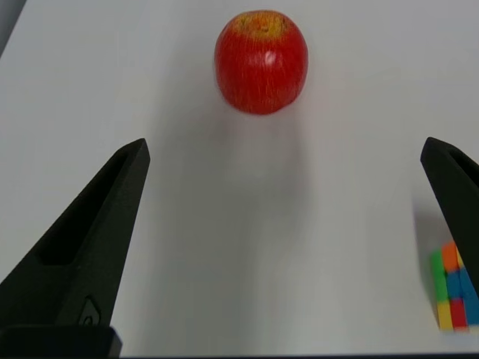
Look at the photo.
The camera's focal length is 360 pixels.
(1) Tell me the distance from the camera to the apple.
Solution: About 26.7 cm
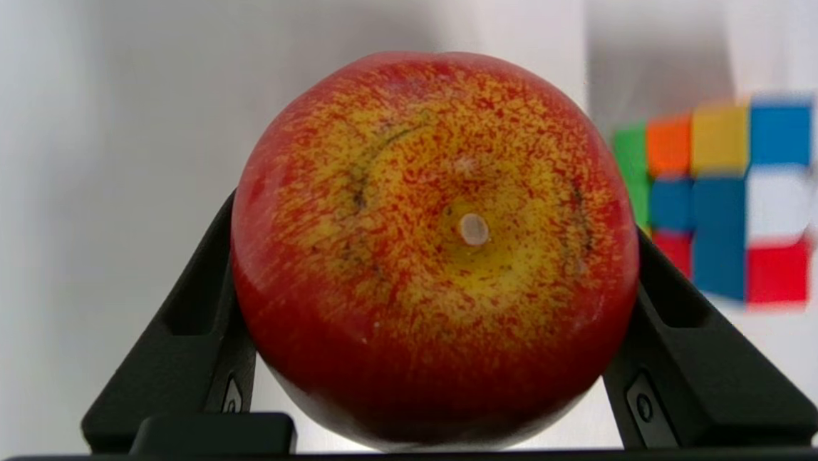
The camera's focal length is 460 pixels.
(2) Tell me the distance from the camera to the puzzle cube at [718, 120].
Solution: About 12.7 cm
